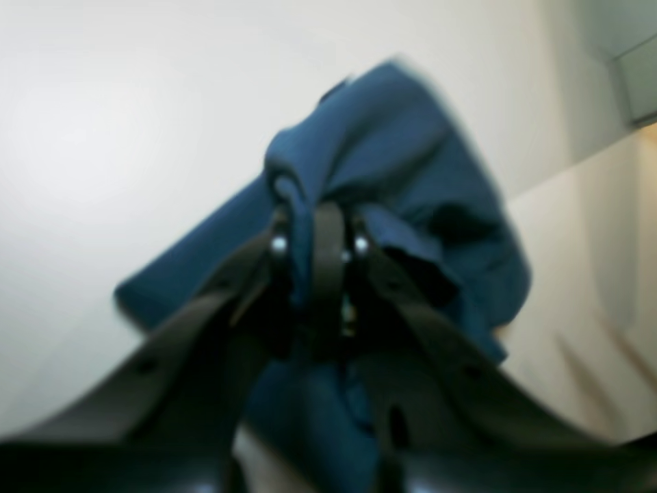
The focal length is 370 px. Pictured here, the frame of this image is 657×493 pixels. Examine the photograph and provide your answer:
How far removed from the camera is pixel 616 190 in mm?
441

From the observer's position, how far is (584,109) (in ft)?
1.485

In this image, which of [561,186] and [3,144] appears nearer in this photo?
[3,144]

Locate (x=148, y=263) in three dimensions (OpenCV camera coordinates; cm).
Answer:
(-8.8, 0.9, 17.6)

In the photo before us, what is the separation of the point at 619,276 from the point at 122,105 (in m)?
0.470

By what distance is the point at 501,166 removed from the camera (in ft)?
1.130

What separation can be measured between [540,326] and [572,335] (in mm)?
43

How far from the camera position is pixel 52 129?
0.595ft

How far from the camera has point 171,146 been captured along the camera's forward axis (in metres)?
0.207

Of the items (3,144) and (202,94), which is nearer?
(3,144)

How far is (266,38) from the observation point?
258 mm

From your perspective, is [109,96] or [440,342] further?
[109,96]

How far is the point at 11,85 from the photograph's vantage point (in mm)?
179

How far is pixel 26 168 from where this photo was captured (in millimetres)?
172

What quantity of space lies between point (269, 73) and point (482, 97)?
0.213 m

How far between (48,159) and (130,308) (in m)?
0.085

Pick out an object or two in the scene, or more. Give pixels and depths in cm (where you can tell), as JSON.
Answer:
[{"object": "table", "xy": [35, 137], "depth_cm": 17.7}, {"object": "t-shirt", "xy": [404, 157]}]

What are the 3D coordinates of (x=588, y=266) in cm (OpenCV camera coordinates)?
(25.2, 2.0, 37.4)
